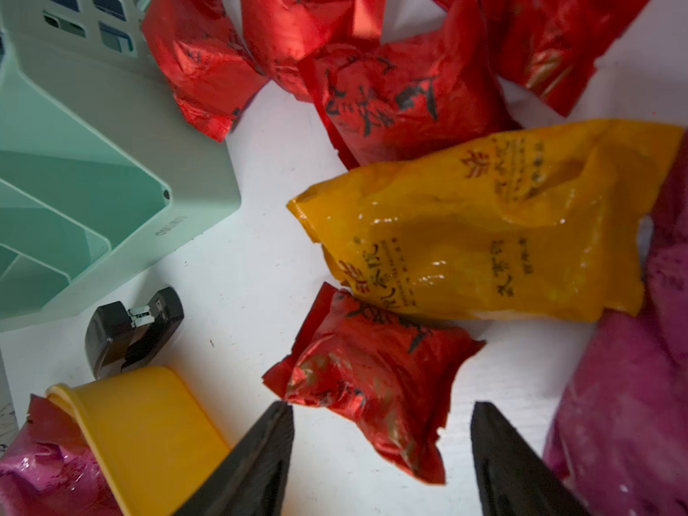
Q1. The red sachet located at 369,365 is the target. How far do I shift sideways and vertically to align, in cm? Answer in a sentence.
A1. The alignment correction needed for the red sachet located at 369,365 in the gripper's own frame is 0.2 centimetres to the left and 0.5 centimetres up.

Q2. Quick check: the red tea bag located at 407,98 or the smooth plastic storage box located at 91,181, which is closer to the claw? Answer in a sentence.
A2. Between the red tea bag located at 407,98 and the smooth plastic storage box located at 91,181, the closer to the fingers is the red tea bag.

Q3. How far forward must the end effector still travel before its fingertips draw level with the red sachet located at 369,365, in cm? Answer in a sentence.
A3. Along where the gripper points, the separation between its tips and the red sachet located at 369,365 is 1.6 centimetres.

